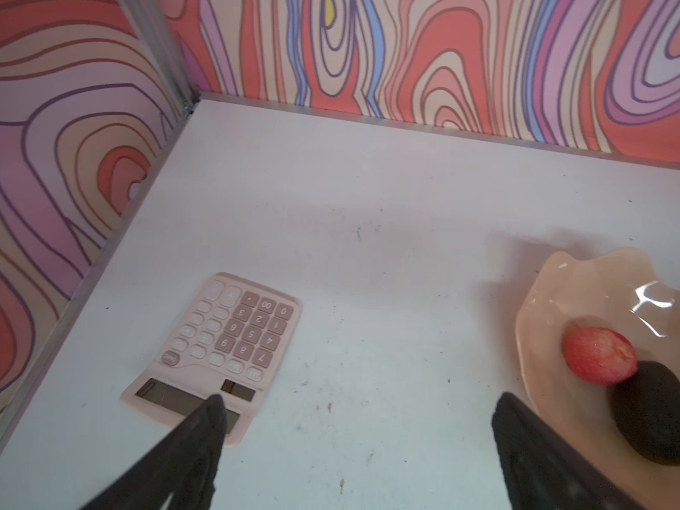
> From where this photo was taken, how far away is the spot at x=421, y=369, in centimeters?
31.9 cm
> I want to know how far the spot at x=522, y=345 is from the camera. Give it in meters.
0.266 m
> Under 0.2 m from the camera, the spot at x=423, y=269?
no
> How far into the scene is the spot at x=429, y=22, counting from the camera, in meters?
0.387 m
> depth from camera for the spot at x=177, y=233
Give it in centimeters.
39.6 cm
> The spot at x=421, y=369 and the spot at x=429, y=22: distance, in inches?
17.0 in
